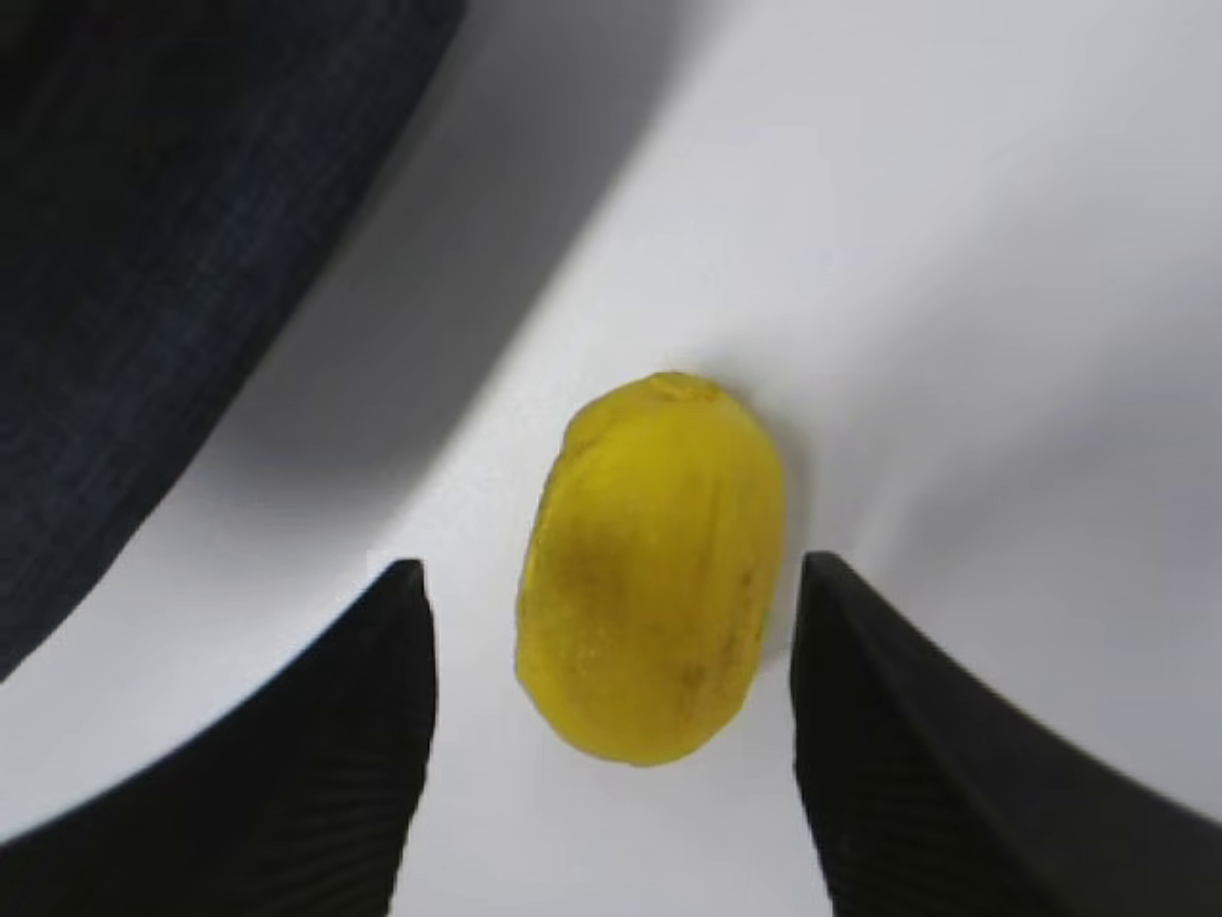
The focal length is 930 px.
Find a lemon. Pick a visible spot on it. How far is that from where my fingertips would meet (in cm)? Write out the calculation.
Where the fingertips would meet: at (606, 620), depth ≈ 12.1 cm
Lemon: at (650, 562), depth ≈ 15.2 cm
Ahead = object depth - fingertip depth = 15.2 - 12.1 = 3.1 cm
Right of the fingertips ≈ 0.7 cm
Down from the fingertips ≈ -0.3 cm
Straight-line distance = √(ahead² + right² + down²) = √(3.1² + 0.7² + (-0.3)²) = 3.2 cm
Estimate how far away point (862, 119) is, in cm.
18.7
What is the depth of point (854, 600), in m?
0.102
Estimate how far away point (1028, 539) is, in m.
0.180
